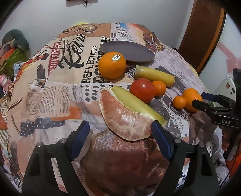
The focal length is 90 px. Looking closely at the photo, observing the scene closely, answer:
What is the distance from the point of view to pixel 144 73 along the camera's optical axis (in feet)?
0.669

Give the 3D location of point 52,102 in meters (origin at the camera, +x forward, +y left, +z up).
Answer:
(0.153, 0.142, -0.010)

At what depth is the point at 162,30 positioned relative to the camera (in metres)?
1.327

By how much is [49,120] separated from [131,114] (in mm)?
156

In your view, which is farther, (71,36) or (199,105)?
(71,36)

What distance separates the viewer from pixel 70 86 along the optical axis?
0.192 m

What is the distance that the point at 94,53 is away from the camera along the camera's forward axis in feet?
0.937

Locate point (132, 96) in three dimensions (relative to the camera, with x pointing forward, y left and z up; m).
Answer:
(0.152, -0.020, 0.001)

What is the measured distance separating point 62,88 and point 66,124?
0.283 ft

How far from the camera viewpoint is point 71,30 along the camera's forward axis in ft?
1.239

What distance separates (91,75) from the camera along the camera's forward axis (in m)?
0.223

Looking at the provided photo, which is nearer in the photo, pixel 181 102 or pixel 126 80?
pixel 181 102

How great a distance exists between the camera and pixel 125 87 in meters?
0.209

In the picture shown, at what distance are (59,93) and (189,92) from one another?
0.294 meters

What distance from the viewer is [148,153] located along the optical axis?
4.43 inches

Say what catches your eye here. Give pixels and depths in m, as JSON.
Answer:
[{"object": "pomelo wedge", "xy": [125, 119], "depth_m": 0.125}]

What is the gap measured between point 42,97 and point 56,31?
1327mm

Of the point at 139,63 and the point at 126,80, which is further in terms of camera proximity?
the point at 139,63
